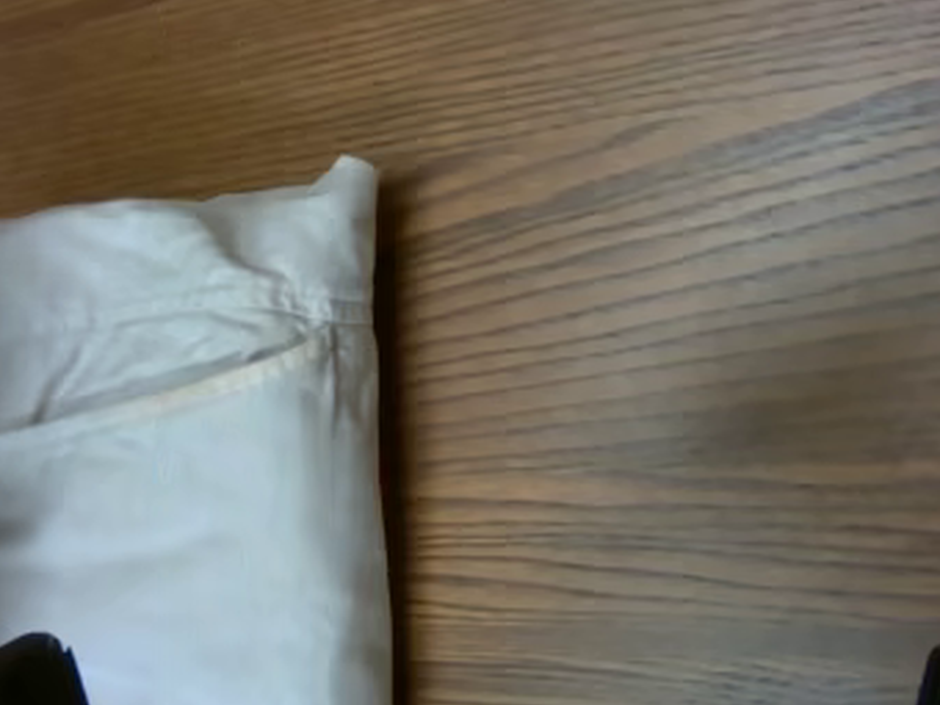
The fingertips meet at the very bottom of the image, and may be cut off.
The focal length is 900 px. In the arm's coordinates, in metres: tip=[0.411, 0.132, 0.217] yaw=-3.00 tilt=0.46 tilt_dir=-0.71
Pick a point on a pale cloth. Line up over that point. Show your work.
Pale cloth: at (84, 374)
Where the gripper would land: (707, 408)
Offset right in the image ≈ -0.204 m
Offset up in the image ≈ 0.011 m
Image right, in the arm's axes = (cos(yaw), sin(yaw)) = (cos(-3.00), sin(-3.00)) = (-0.990, -0.141)
Image up, in the arm's axes = (-sin(yaw), cos(yaw)) = (0.141, -0.990)
Move = offset right · image right + offset up · image up = -0.204 · (-0.990, -0.141) + 0.011 · (0.141, -0.990) = (0.204, 0.018) m
Goal = tip + move = (0.411, 0.132) + (0.204, 0.018) = (0.615, 0.150) m
Distance to move = √(0.204² + 0.018²) = 0.205 m
Lined up to begin with (within 0.02 m)? 0.205 ≥ 0.02, so no
